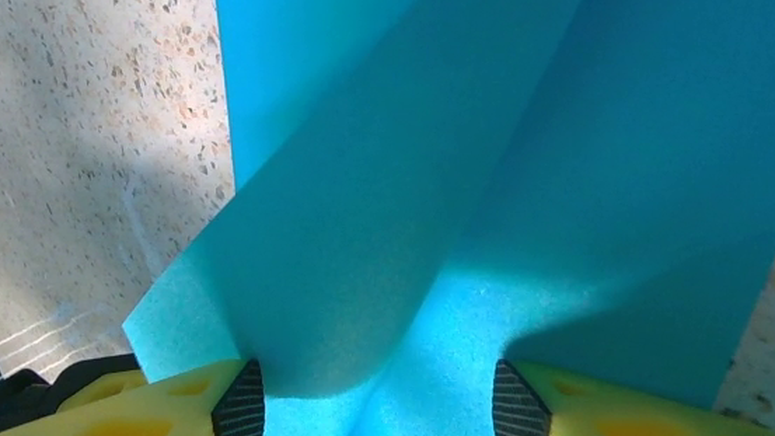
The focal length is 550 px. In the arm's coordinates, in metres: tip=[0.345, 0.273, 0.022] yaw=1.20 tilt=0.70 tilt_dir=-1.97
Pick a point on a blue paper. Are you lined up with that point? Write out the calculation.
Blue paper: pixel (611, 260)
Going straight down, the gripper lands at: (398, 369)
Offset right in the image ≈ 0.029 m
Offset up in the image ≈ 0.032 m
Image right, in the arm's axes = (cos(yaw), sin(yaw)) = (cos(1.20), sin(1.20)) = (0.362, 0.932)
Image up, in the arm's axes = (-sin(yaw), cos(yaw)) = (-0.932, 0.362)
Move = offset right × image right + offset up × image up = 0.029 × (0.362, 0.932) + 0.032 × (-0.932, 0.362) = (-0.019, 0.039) m
New position = tip + move = (0.345, 0.273) + (-0.019, 0.039) = (0.326, 0.312) m
Length of the move = √((-0.019)² + 0.039²) = 0.043 m
Lined up (within 0.02 m)? 0.043 ≥ 0.02, so no
